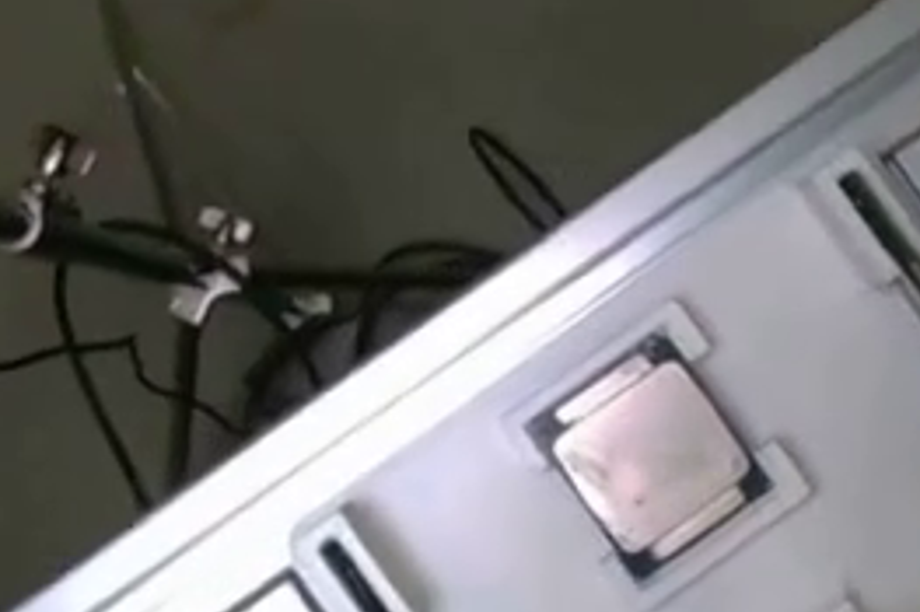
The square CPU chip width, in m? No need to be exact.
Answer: 0.04 m
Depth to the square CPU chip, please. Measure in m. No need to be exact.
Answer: 0.37 m
